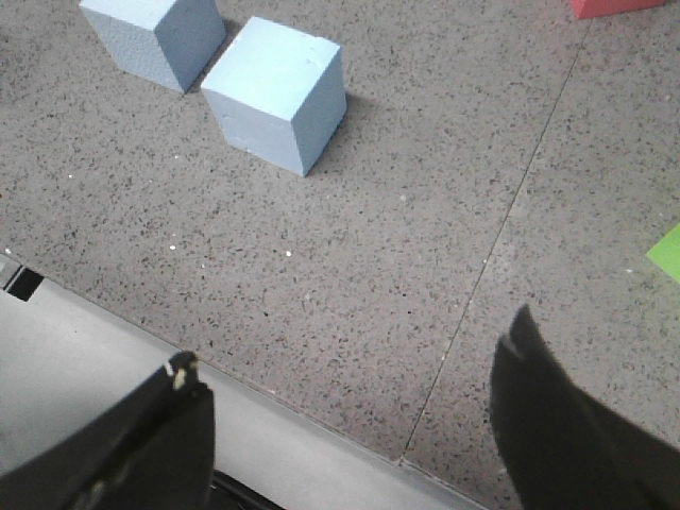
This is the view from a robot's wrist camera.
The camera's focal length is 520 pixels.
Please tell me the depth of pixel (x=105, y=73) as seen from the camera.
392 millimeters.
quick check: pixel (x=524, y=77) or pixel (x=324, y=324) closer to cam?
Pixel (x=324, y=324).
Please estimate how far pixel (x=115, y=256) lies from pixel (x=102, y=469).
280 millimeters.
Estimate depth: pixel (x=115, y=256).
329 millimeters.
Any idea how far pixel (x=324, y=324) is from pixel (x=105, y=73)?
255 millimeters.
distance from camera to pixel (x=670, y=370)?
275 millimeters.
pixel (x=522, y=367) or pixel (x=102, y=469) nearer to camera
Pixel (x=102, y=469).
